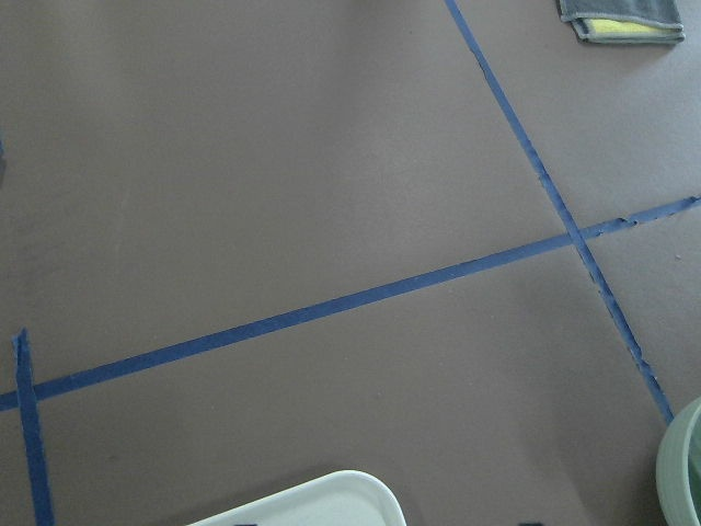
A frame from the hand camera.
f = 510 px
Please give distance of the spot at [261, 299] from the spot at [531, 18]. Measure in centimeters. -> I'd say 37.7 centimeters.
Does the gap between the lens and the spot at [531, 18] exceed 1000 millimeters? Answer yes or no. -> no
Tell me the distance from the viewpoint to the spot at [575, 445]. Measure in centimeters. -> The spot at [575, 445] sits about 34.3 centimeters away.
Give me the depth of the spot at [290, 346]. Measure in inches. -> 13.3 inches, roughly.
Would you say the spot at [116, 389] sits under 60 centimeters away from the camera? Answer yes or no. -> yes
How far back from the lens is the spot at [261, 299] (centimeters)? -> Roughly 34.5 centimeters from the viewpoint.
